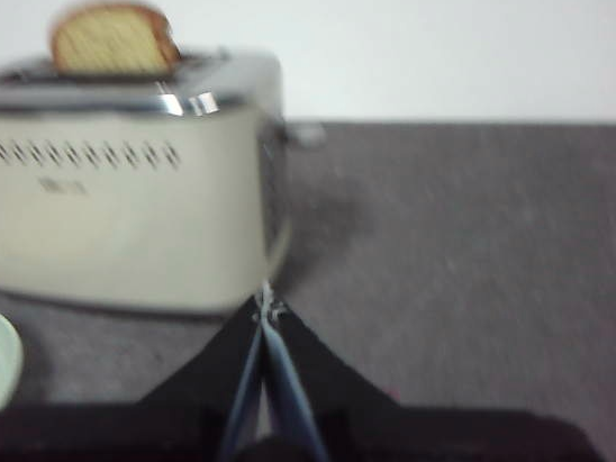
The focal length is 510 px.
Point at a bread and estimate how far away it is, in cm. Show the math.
Position in the image: (102, 37)
Edges: (51, 37), (170, 37)
Span in the image = 170 - 51 = 119 px
Physical span ~ 9.6 cm
Distance = focal length * physical span / span in the image = 510 * 9.6 / 119 = 41.1 cm
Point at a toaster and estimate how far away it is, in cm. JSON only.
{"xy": [117, 191], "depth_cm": 33.6}
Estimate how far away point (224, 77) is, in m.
0.337
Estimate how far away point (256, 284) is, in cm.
38.1
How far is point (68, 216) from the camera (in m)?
0.355
